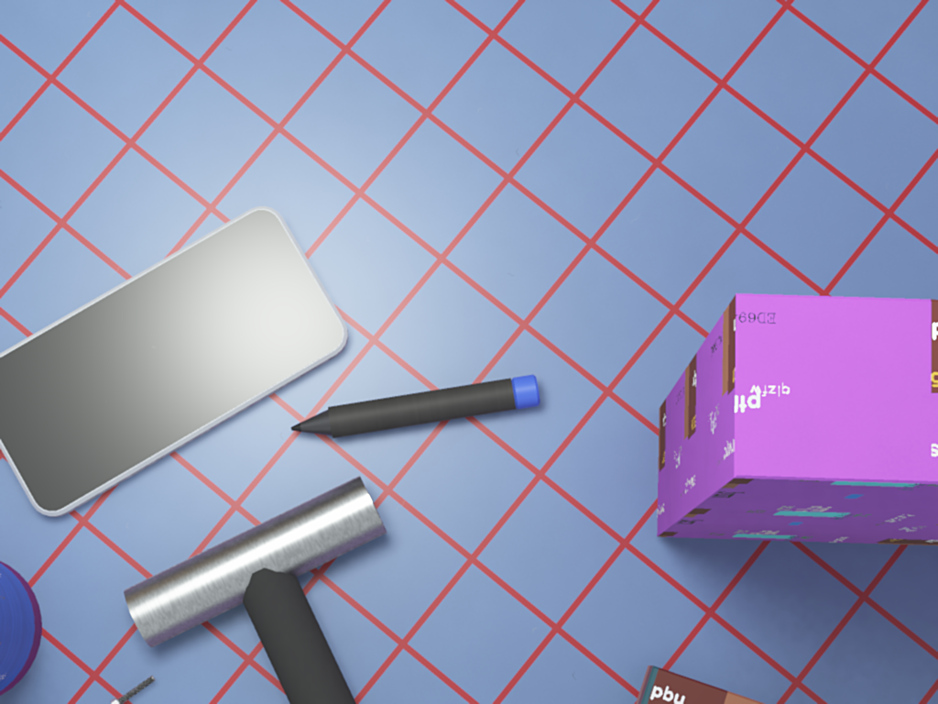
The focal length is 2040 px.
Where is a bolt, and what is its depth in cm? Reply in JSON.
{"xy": [134, 691], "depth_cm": 86.5}
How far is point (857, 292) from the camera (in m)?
0.89
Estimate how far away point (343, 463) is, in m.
0.88
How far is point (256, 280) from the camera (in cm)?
88.7
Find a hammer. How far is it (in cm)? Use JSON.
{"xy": [267, 588], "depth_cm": 85.0}
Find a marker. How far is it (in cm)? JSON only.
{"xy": [424, 407], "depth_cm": 87.3}
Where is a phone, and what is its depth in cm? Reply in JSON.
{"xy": [163, 360], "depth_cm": 88.2}
